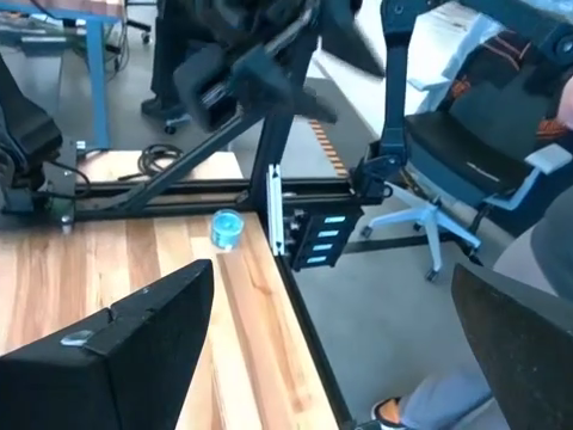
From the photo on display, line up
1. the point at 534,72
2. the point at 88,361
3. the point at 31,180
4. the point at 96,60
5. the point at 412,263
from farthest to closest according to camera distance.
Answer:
the point at 412,263, the point at 534,72, the point at 96,60, the point at 31,180, the point at 88,361

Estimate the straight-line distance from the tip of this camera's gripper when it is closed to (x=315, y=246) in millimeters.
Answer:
737

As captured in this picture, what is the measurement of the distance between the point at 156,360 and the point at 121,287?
1.718 feet

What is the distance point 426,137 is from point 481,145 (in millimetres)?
315

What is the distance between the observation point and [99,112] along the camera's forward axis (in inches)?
61.20

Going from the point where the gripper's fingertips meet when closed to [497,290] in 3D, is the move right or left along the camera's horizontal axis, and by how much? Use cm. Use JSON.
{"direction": "right", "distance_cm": 3.3}

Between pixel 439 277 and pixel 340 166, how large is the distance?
0.915 m

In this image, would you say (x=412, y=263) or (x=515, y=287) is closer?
(x=515, y=287)

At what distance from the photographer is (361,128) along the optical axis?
2932 mm

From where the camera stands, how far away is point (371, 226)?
206.5 cm

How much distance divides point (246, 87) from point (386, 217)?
1.890m

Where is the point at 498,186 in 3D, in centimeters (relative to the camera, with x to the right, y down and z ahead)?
(91.6, -12.1, 163.3)

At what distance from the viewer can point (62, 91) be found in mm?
2074

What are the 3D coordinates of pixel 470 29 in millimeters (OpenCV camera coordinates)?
(935, -940, 1920)

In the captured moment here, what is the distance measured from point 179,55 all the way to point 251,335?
1910 millimetres

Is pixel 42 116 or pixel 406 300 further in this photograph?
pixel 406 300

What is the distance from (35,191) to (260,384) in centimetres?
41.9

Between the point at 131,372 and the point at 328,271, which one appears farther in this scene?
the point at 328,271

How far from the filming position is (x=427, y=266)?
2021 millimetres

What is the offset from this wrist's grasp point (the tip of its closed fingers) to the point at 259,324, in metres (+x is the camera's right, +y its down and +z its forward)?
(-0.052, 0.138, 0.450)

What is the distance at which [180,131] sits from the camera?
2.305 m

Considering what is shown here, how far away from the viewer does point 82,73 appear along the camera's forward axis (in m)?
2.258

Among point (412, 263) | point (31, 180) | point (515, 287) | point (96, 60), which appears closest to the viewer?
point (515, 287)

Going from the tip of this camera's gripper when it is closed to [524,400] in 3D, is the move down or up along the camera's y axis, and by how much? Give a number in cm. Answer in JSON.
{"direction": "down", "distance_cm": 1.8}

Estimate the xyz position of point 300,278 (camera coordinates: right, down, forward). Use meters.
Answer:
(0.064, 0.291, 1.758)

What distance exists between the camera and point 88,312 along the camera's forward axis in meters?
0.511

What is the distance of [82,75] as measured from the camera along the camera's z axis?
7.344ft
